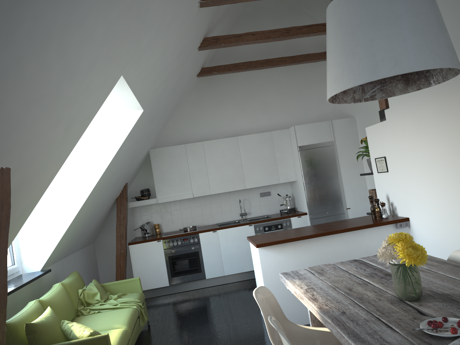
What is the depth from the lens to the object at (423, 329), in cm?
172.9
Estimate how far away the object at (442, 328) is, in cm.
173.7
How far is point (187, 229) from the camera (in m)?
6.713
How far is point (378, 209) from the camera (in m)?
4.512
